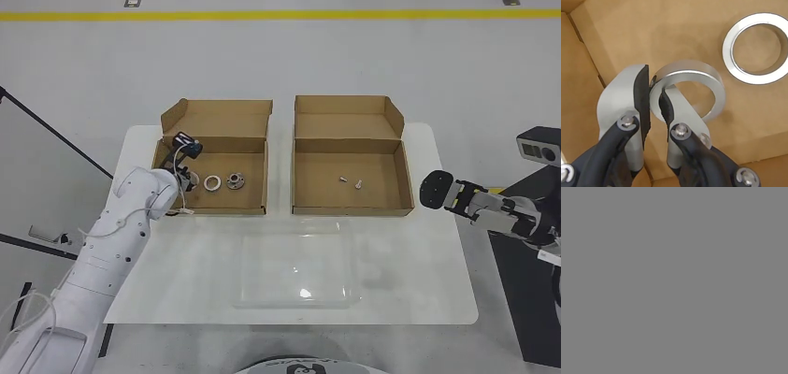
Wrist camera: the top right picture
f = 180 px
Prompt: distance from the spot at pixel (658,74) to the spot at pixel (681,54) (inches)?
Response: About 2.0 inches.

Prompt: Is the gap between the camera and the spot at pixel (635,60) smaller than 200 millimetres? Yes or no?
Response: yes

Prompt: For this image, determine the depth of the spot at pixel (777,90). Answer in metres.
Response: Roughly 0.149 metres.

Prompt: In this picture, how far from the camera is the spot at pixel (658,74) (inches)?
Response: 4.6 inches or so.

